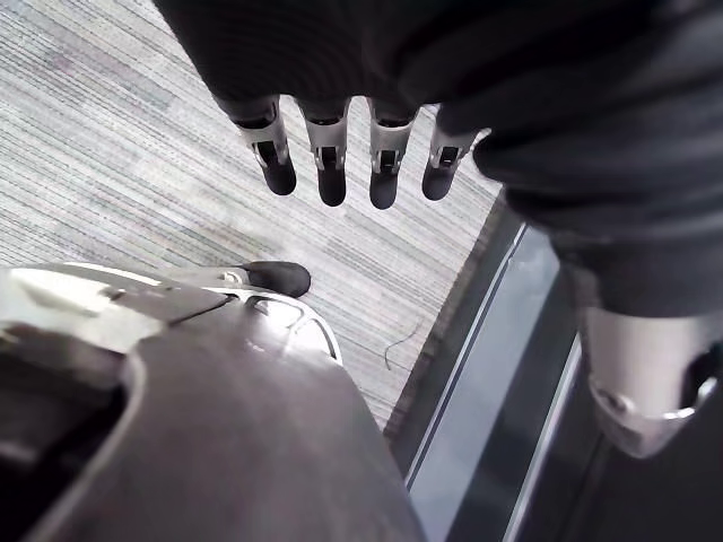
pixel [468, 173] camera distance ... 679 mm
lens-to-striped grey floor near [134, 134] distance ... 508 mm
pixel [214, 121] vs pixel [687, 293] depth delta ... 477 mm
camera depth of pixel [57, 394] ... 82 mm
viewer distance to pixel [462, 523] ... 535 mm
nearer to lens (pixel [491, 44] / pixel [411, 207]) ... pixel [491, 44]
